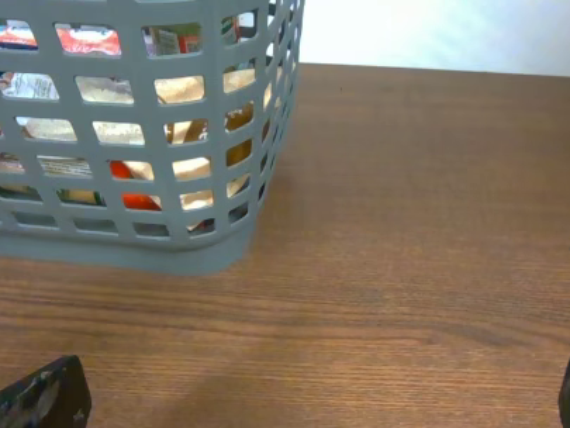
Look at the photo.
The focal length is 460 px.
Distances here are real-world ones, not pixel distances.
What distance separates pixel (179, 206) from pixel (569, 325)? No need to be exact. Write numbers in words.
twenty-five centimetres
From this vantage point, how far off is pixel (38, 238)? No need to be exact. Write numbers in words.
thirty-one centimetres
please estimate depth for pixel (179, 206)
No need to be exact. Write numbers in words.
twenty-six centimetres
Which of these is closer to the viewer: pixel (244, 104) or pixel (352, 207)?
pixel (244, 104)
From where this photo was taken, how far away is pixel (429, 55)? No need to be exact. Write numbers in words.
fifty-seven centimetres
